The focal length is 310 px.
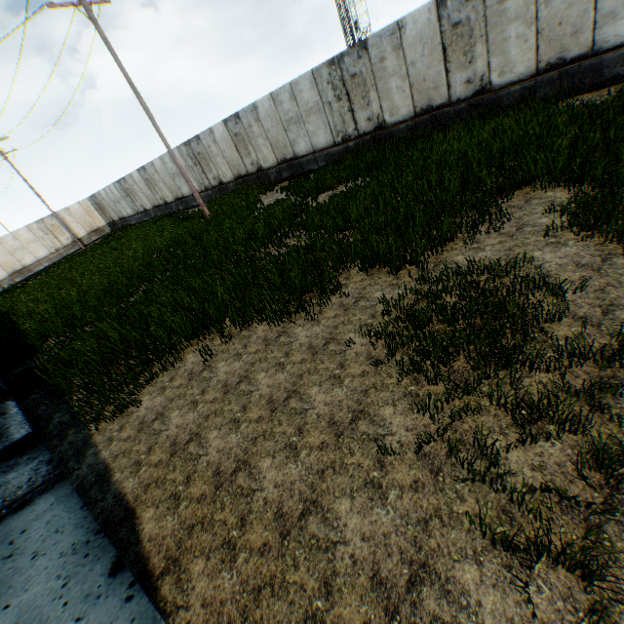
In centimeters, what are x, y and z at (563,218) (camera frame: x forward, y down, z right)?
(476, -142, 383)

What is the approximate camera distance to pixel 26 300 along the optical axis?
15883 mm

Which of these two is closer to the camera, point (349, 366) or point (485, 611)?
point (485, 611)

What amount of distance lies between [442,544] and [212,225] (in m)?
13.0

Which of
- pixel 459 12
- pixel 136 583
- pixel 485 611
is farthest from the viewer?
pixel 459 12

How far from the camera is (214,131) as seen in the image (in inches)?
675

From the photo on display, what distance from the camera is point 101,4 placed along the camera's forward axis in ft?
37.9

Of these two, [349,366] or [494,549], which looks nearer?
[494,549]

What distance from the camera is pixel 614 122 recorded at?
20.5ft

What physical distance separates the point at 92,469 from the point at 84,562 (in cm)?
145

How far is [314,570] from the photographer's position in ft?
7.93

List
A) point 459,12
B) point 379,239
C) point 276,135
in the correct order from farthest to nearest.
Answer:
point 276,135, point 459,12, point 379,239

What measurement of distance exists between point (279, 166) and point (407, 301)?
1429 cm

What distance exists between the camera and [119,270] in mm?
13523

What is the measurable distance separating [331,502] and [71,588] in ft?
8.53

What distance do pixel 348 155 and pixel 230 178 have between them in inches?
333

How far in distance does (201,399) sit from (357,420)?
8.26ft

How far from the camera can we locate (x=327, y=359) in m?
4.29

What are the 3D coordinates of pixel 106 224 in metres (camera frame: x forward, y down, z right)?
(32.56, -9.11, -21.42)

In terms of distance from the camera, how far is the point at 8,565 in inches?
130

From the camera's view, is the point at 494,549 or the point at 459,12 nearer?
the point at 494,549

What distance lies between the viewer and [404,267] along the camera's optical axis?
212 inches

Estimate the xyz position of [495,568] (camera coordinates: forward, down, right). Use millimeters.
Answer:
(2045, 1684, 1205)
